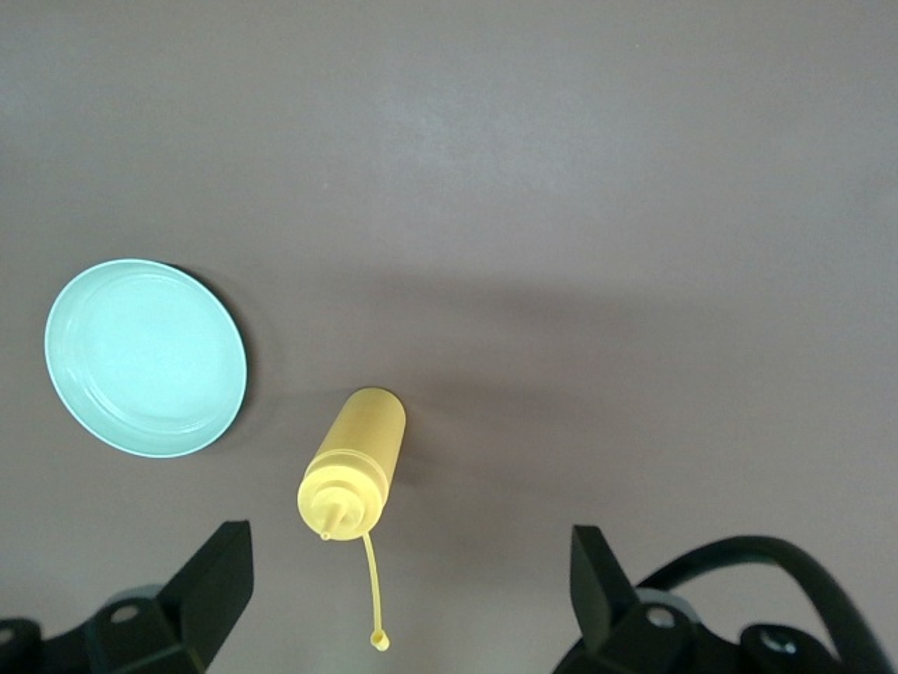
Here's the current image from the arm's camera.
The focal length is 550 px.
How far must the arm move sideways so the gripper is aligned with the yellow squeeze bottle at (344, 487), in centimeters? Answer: left: 6.3
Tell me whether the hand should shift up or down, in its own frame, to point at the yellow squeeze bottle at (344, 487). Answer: down
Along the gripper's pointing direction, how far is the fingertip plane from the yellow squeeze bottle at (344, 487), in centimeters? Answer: 21.0
